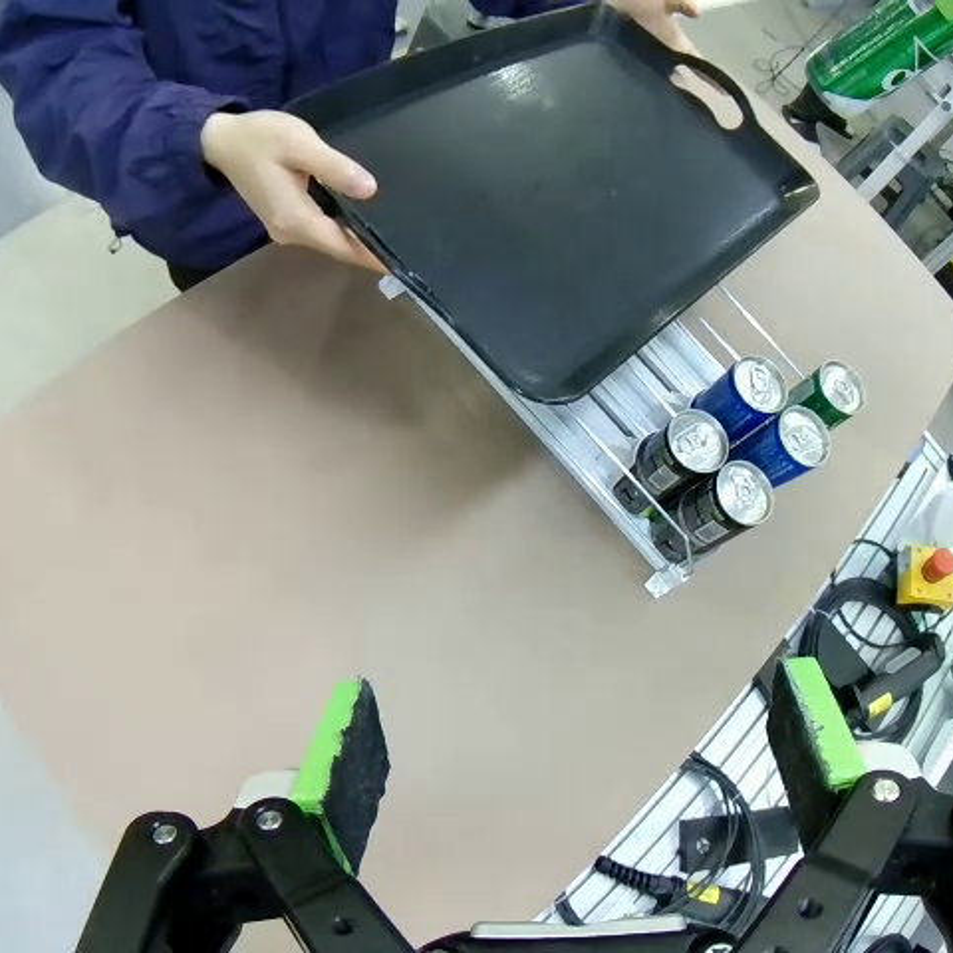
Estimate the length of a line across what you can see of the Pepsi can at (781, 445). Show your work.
True size ≈ 4.8 cm
Opposite edges: (766, 425), (802, 473)
Size in pixels = √((802 - 766)² + (473 - 425)²) = 60 px
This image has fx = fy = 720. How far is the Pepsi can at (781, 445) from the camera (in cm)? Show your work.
Depth = focal length · true size / size in pixels = 720 · 4.8 / 60 = 57.6 cm
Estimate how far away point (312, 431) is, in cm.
57.8
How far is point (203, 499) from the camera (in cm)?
53.4
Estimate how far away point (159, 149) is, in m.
0.409
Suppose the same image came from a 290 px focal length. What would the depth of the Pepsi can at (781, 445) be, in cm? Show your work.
Depth = focal length · true size / size in pixels = 290 · 4.8 / 60 = 23.2 cm
